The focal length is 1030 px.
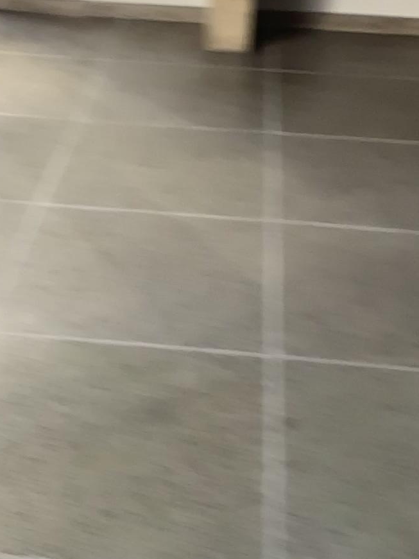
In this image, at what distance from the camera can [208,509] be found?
197 centimetres

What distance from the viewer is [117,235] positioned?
113 inches

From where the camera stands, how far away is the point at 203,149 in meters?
3.41

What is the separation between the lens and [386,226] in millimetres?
3004

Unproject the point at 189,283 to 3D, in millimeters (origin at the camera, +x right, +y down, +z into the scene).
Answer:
(-52, 11, 2666)

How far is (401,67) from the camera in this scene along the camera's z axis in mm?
4301

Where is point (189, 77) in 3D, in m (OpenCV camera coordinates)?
(-0.08, -0.80, 4.04)

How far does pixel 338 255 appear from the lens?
112 inches

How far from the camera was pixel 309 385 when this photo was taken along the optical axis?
2325 mm

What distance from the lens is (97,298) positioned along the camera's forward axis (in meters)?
2.59

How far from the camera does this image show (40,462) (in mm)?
2049
